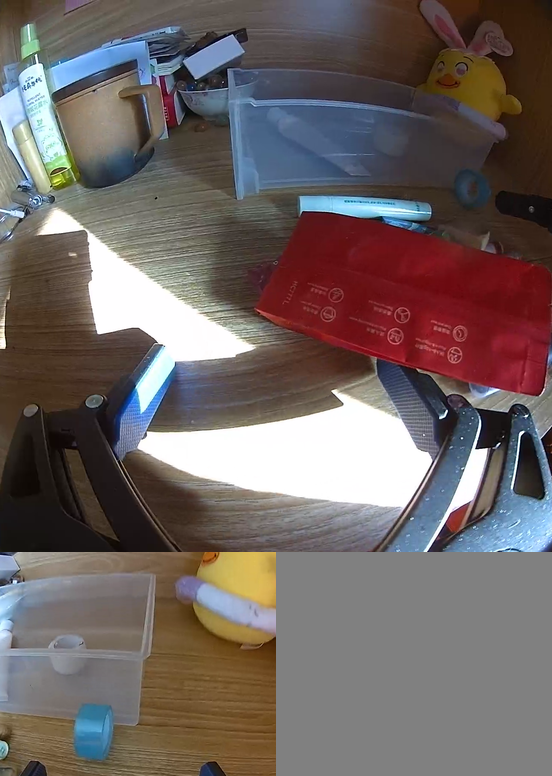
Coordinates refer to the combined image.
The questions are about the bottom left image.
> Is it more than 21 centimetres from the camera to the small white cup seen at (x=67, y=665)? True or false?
false
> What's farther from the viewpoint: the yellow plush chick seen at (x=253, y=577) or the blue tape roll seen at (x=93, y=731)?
I'd go with the yellow plush chick.
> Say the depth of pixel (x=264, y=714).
I'd estimate 18.5 centimetres.
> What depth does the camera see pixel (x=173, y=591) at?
I'd say 36.7 centimetres.
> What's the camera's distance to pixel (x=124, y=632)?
Approximately 28.5 centimetres.
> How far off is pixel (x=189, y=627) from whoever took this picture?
It's roughly 29.9 centimetres from the lens.
